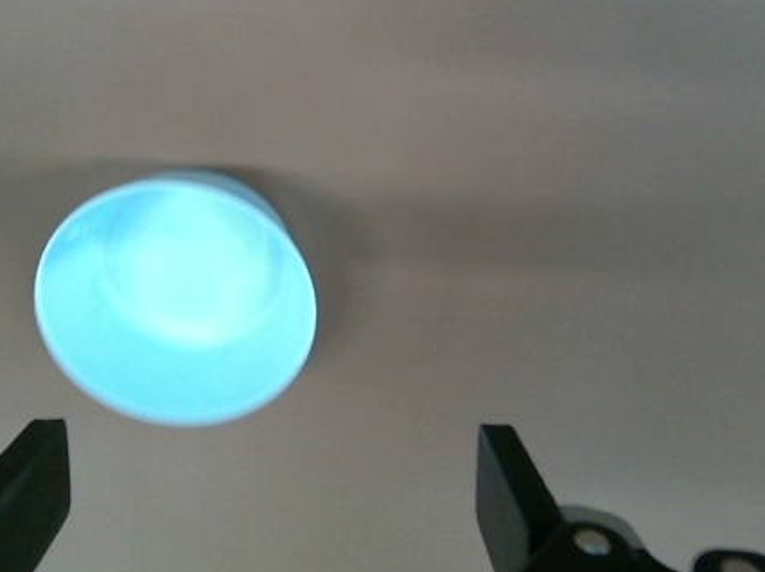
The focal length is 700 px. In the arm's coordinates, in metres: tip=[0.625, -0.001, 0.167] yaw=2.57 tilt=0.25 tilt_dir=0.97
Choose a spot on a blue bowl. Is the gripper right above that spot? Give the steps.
Blue bowl: at (175, 303)
Going straight down, the gripper lands at: (300, 182)
Gap right in the image: about -0.063 m
Gap up in the image: about -0.063 m
Image right, in the arm's axes = (cos(yaw), sin(yaw)) = (cos(2.57), sin(2.57)) = (-0.841, 0.541)
Image up, in the arm's axes = (-sin(yaw), cos(yaw)) = (-0.541, -0.841)
Move = gap right * image right + gap up * image up = -0.063 * (-0.841, 0.541) + (-0.063) * (-0.541, -0.841) = (0.087, 0.019) m
Target = tip + move = (0.625, -0.001) + (0.087, 0.019) = (0.712, 0.018) m
Distance to move = sqrt(0.087^2 + 0.019^2) = 0.089 m
Lined up (within 0.02 m)? 0.089 >= 0.02, so no
